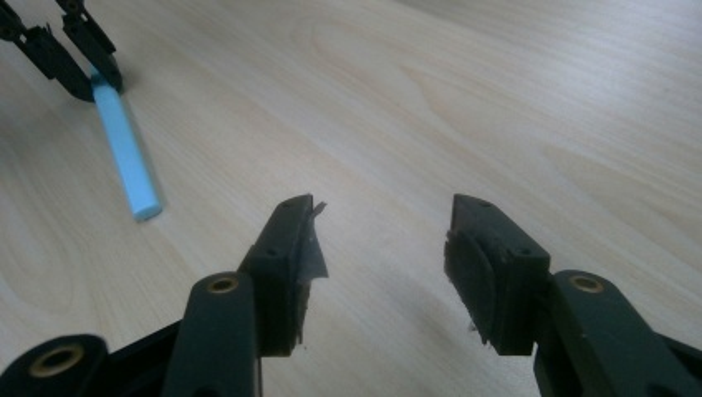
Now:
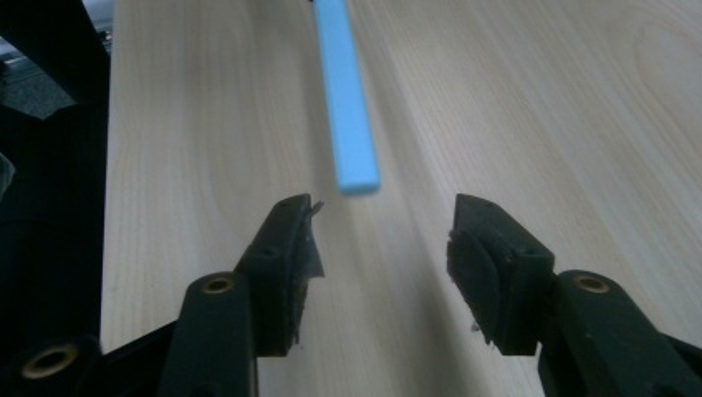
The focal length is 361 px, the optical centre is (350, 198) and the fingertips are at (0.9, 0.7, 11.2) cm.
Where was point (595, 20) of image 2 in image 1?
[282, 34]
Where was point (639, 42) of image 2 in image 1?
[315, 37]
